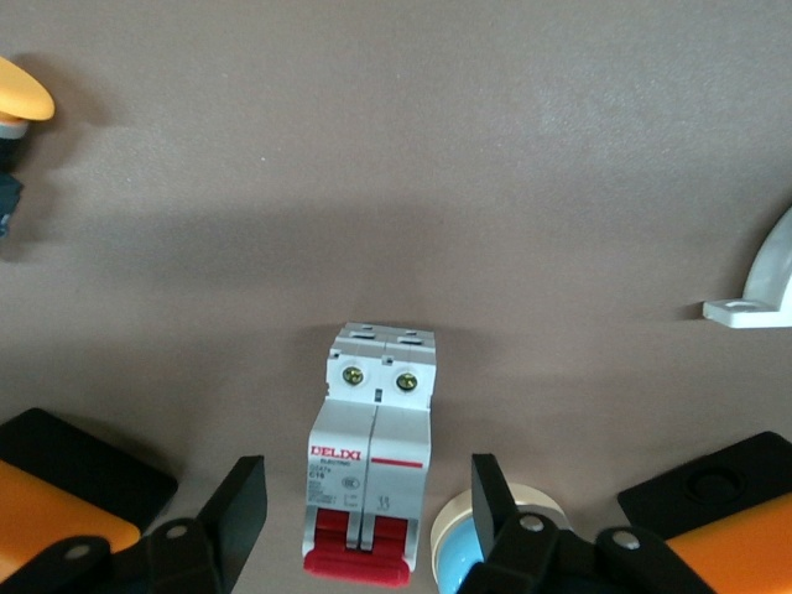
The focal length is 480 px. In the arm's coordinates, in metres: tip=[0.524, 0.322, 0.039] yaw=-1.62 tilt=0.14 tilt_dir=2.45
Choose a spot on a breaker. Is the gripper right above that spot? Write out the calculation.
Breaker: at (369, 444)
Where the gripper would land: (367, 473)
Error right in the image ~ 0.004 m
Error up in the image ~ 0.022 m
Image right, in the arm's axes = (cos(yaw), sin(yaw)) = (cos(-1.62), sin(-1.62)) = (-0.049, -0.999)
Image up, in the arm's axes = (-sin(yaw), cos(yaw)) = (0.999, -0.049)
Move = error right * image right + error up * image up = 0.004 * (-0.049, -0.999) + 0.022 * (0.999, -0.049) = (0.022, -0.005) m
Target = tip + move = (0.524, 0.322) + (0.022, -0.005) = (0.546, 0.317) m
Distance to move = sqrt(0.022**2 + (-0.005)**2) = 0.023 m
Lined up (within 0.02 m)? 0.023 >= 0.02, so no
